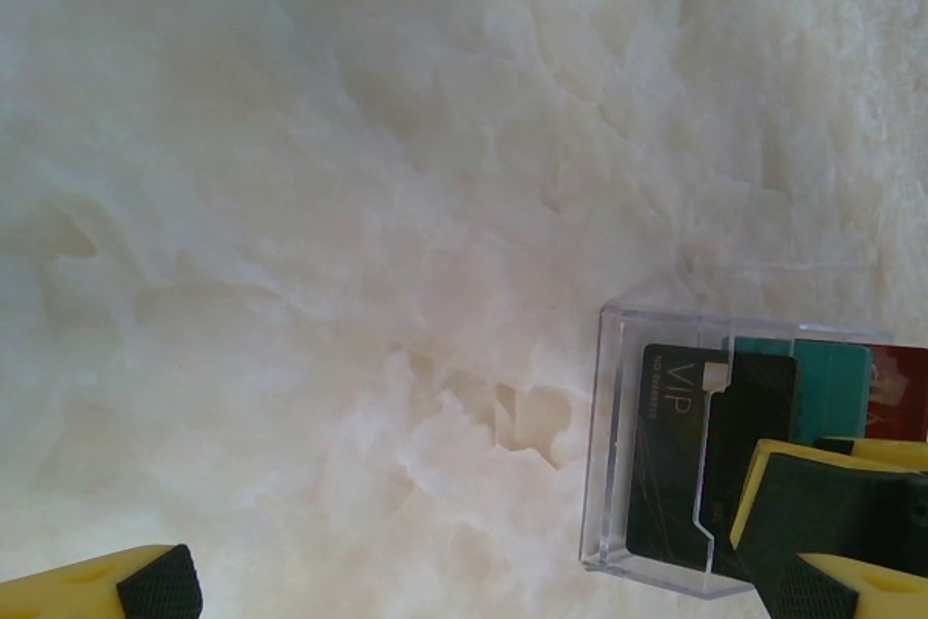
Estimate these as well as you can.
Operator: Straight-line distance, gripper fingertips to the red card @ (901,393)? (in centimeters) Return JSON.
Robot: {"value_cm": 22.3}
